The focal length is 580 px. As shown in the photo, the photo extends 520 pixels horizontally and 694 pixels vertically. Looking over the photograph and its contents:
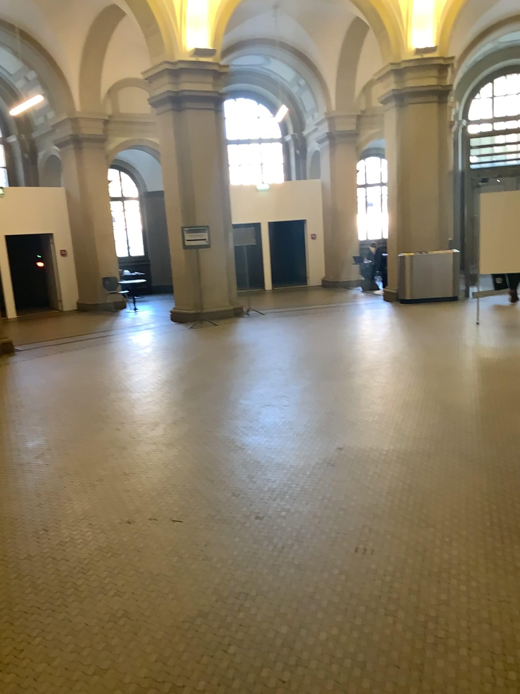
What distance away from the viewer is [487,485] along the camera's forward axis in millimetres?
3367

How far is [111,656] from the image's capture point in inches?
85.5

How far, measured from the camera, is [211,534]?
3.02m

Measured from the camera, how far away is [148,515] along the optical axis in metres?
3.26

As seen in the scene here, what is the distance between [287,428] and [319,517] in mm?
1484

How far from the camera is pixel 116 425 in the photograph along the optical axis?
16.0 ft

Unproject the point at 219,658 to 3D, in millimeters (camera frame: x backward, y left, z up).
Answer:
(-2137, 147, -1186)

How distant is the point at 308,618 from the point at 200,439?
227cm

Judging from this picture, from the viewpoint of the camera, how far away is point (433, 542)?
9.25ft

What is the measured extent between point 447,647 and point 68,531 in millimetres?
2013

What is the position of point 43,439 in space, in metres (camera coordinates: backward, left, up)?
(-4.62, 1.73, -0.80)

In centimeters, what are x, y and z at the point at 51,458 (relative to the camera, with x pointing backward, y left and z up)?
(-422, 152, -87)

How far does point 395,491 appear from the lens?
133 inches

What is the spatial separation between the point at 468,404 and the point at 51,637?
3660 millimetres

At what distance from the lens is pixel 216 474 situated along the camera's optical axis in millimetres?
3787

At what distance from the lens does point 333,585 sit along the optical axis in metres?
2.52

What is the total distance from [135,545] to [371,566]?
119 centimetres
